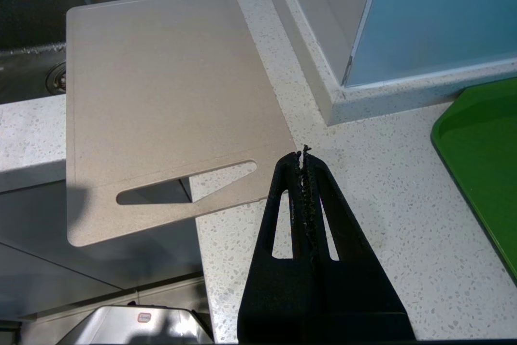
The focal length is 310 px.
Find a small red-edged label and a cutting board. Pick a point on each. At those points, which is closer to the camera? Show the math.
Small red-edged label: pixel (144, 318), depth ≈ 86.8 cm
Cutting board: pixel (174, 117), depth ≈ 37.0 cm
Compare the depths: 37.0 < 86.8
Closer: cutting board
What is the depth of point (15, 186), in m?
0.36
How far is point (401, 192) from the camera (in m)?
0.33
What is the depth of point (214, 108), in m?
0.38
